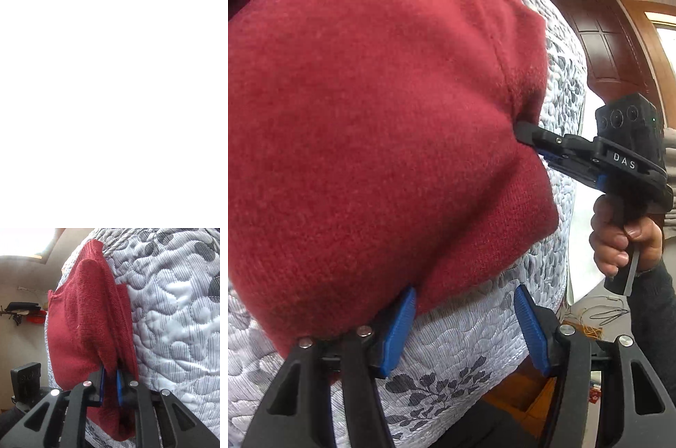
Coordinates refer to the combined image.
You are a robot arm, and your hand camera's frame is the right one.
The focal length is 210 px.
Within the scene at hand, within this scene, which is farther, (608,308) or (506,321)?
(608,308)

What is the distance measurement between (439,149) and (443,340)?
16.4 cm

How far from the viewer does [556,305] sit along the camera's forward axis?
0.385 metres

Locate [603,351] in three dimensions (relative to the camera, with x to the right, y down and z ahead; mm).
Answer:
(62, 52, 59)

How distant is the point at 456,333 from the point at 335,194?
170 mm

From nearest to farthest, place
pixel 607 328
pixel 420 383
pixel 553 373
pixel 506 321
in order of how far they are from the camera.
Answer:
pixel 553 373
pixel 420 383
pixel 506 321
pixel 607 328

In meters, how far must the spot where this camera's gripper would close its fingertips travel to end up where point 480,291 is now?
0.076

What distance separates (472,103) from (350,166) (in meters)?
0.064

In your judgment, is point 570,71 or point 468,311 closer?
point 468,311

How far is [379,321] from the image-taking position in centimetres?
8.4

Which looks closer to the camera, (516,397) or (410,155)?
(410,155)

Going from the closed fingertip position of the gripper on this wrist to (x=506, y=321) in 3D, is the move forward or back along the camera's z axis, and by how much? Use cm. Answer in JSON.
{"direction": "forward", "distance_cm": 11.3}

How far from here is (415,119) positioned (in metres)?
0.074

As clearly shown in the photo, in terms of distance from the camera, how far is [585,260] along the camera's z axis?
531 millimetres

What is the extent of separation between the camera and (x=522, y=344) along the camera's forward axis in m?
0.303

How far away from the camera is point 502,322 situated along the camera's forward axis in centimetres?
23.5

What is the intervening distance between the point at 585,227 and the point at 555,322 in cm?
53.6

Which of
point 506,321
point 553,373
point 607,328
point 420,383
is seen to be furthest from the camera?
point 607,328

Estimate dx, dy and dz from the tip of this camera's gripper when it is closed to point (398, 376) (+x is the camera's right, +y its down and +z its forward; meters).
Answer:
(-0.057, 0.091, 0.017)

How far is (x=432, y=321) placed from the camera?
0.164 metres

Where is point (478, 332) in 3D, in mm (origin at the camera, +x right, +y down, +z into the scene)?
(28, 116, 205)

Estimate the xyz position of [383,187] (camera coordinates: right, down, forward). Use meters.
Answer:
(-0.025, -0.014, 0.074)

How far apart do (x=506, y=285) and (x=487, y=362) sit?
115 millimetres

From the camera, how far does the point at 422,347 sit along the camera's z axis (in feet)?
0.519

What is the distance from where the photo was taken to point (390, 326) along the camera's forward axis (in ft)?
0.264

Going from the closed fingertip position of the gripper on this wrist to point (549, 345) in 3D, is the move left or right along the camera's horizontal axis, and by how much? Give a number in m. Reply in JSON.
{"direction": "right", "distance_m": 0.029}

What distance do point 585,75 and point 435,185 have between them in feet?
1.524
